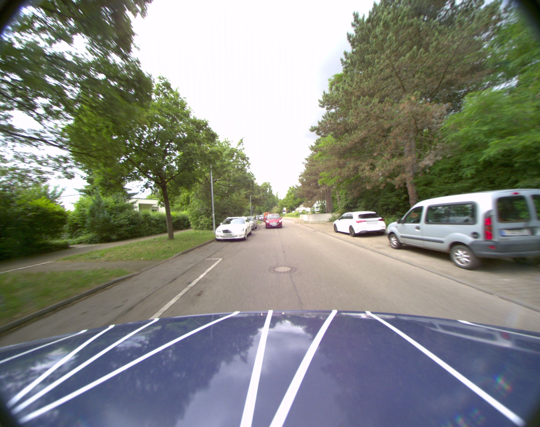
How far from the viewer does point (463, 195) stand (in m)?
9.68

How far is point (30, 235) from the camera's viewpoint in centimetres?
849

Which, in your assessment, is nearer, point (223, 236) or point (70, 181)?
point (70, 181)

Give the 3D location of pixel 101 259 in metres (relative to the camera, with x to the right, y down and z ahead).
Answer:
(-6.64, 1.72, 7.41)

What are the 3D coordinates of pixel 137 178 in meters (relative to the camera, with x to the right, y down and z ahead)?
(-7.44, -2.07, 10.56)

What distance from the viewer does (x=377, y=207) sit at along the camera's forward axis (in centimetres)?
1608

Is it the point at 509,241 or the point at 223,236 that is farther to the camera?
the point at 223,236

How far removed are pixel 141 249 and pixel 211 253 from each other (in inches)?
133

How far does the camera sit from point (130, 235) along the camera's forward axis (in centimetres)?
1422

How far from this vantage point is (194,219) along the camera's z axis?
18373mm

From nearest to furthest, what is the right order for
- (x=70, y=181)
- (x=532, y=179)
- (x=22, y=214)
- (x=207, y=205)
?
1. (x=70, y=181)
2. (x=532, y=179)
3. (x=22, y=214)
4. (x=207, y=205)

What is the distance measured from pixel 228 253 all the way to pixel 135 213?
11.1 metres

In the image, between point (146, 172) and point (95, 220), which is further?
point (95, 220)

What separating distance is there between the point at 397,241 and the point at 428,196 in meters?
6.72

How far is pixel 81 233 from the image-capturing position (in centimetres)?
1381

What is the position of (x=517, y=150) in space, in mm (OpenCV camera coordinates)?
(7213, -1889, 5548)

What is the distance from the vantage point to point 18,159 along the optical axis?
5240 mm

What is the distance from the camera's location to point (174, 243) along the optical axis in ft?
34.0

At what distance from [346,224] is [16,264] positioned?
1535 cm

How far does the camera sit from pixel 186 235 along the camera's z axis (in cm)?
1368

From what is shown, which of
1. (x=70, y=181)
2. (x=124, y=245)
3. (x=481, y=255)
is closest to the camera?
(x=481, y=255)

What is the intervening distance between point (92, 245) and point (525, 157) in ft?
67.9

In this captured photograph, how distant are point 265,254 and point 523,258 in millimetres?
6843
